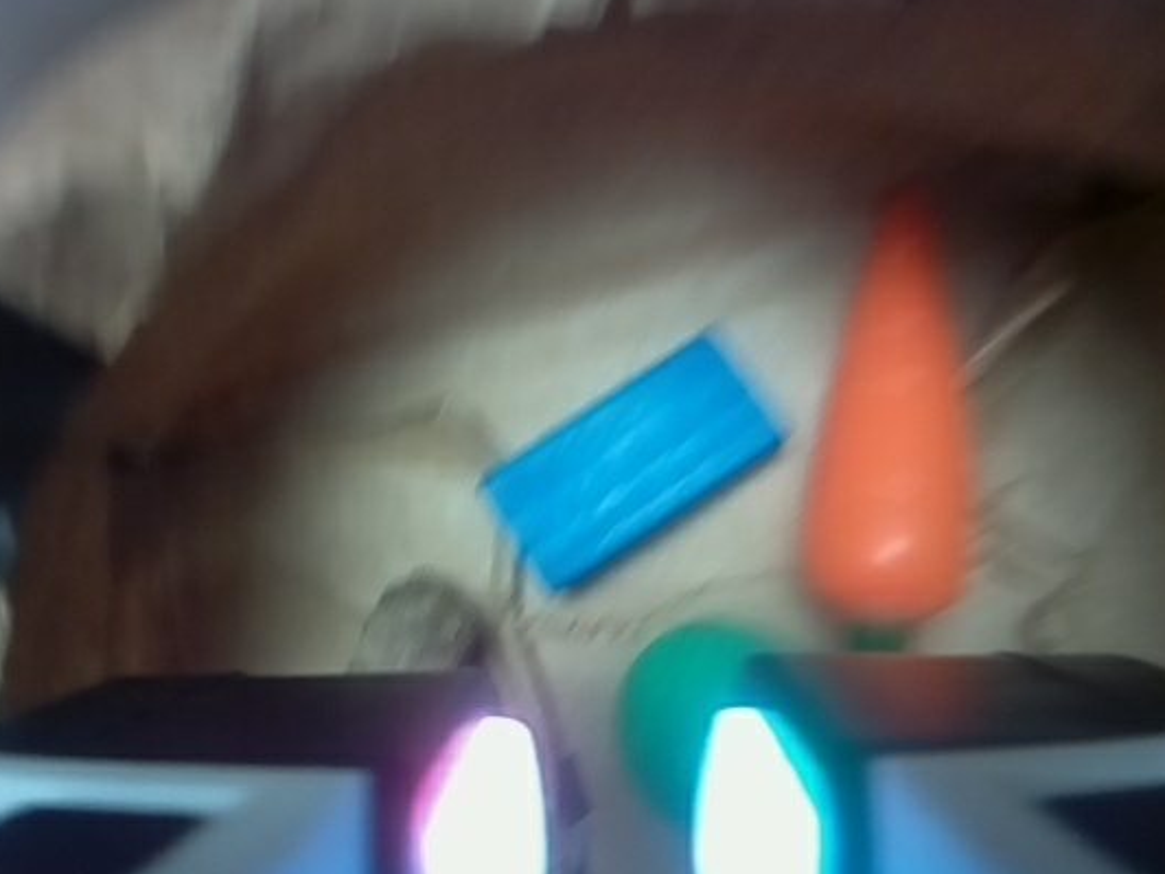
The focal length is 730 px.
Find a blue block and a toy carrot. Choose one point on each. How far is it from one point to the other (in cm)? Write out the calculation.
Blue block: pixel (633, 458), depth ≈ 15.4 cm
Toy carrot: pixel (894, 421), depth ≈ 13.8 cm
Offset in the image plane ≈ 4.9 cm
Depth offset = 15.4 - 13.8 = 1.6 cm
Straight-line distance = √(offset in the image plane² + depth offset²) = √(4.9² + 1.6²) = 5.2 cm
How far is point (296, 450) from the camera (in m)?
0.177
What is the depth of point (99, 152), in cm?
8.8
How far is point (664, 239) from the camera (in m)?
0.166
